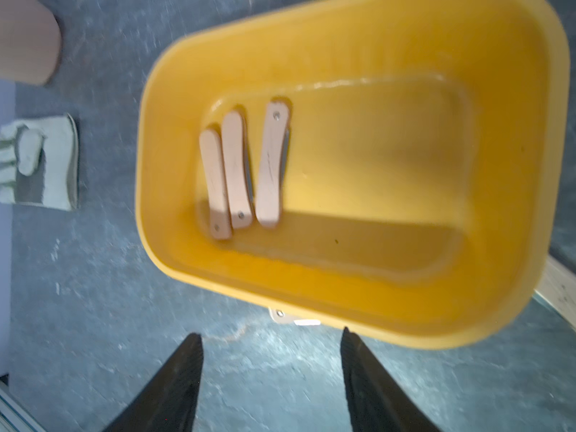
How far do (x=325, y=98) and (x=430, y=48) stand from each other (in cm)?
7.2

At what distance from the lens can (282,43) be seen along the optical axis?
16.0 centimetres

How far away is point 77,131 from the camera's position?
31.8 cm

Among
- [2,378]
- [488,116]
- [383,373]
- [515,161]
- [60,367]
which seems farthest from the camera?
[2,378]

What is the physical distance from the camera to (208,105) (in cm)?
23.0

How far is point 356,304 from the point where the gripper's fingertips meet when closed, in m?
0.075

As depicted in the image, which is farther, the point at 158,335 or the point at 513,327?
the point at 158,335

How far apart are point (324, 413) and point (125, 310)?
0.834 ft

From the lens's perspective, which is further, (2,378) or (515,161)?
(2,378)

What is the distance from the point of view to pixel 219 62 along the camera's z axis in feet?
0.604

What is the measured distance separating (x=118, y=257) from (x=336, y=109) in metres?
0.303

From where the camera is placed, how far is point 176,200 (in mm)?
219

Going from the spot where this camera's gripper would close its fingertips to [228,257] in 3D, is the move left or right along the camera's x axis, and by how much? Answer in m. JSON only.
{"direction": "left", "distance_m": 0.046}

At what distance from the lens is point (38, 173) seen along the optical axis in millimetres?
349

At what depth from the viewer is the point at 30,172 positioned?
0.350 m

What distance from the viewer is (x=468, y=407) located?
0.173m

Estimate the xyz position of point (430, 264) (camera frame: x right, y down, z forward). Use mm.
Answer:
(97, 31, 176)

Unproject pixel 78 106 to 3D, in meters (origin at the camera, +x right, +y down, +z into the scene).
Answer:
(-0.296, -0.145, 0.315)

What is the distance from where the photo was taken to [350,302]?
0.509 ft

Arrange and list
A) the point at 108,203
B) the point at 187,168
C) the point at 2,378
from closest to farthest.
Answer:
1. the point at 187,168
2. the point at 108,203
3. the point at 2,378

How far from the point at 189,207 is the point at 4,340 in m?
0.548

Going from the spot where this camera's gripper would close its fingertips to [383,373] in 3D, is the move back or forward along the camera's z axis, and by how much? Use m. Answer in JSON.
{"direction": "back", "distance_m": 0.018}

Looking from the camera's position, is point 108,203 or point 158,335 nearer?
point 158,335

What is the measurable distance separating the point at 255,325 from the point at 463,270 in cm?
16.8

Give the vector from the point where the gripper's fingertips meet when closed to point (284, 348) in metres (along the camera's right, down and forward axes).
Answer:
(0.004, 0.060, 0.122)

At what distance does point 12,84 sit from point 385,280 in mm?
650

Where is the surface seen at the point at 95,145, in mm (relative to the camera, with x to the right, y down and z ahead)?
(-261, -89, 305)
